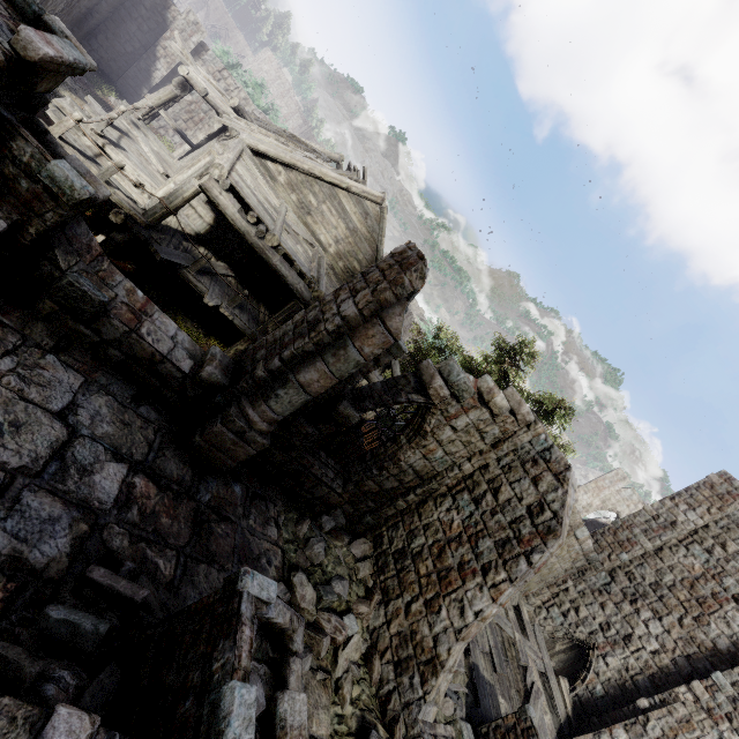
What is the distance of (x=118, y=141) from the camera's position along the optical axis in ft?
37.4

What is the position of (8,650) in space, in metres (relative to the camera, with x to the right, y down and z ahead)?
(-3.11, 2.42, 3.18)

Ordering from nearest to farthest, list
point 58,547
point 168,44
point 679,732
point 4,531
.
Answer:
1. point 4,531
2. point 58,547
3. point 679,732
4. point 168,44

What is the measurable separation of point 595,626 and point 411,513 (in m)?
10.3

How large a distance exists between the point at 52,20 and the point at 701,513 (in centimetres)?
2139

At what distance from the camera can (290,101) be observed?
6706cm

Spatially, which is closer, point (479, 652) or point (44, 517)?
point (44, 517)

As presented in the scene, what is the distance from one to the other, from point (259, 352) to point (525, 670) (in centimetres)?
1394

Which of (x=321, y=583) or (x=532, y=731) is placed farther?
(x=532, y=731)

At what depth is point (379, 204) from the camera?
1376cm

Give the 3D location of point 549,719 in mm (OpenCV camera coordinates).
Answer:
(5740, 11203, 11812)

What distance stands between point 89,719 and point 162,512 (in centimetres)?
348

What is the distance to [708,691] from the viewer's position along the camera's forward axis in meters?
11.2

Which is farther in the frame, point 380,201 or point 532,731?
point 380,201

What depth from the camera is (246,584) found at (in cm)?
346

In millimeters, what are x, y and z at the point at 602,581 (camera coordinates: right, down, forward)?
(9209, 8387, 14625)

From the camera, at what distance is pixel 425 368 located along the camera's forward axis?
27.2 feet

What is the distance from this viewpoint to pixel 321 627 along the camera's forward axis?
22.8 ft

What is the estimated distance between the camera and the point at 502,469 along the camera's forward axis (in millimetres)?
9086

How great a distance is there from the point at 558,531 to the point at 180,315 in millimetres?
13202

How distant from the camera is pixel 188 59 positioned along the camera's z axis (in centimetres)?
1412

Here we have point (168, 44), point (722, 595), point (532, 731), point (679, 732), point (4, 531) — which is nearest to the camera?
point (4, 531)

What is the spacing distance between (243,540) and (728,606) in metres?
16.1
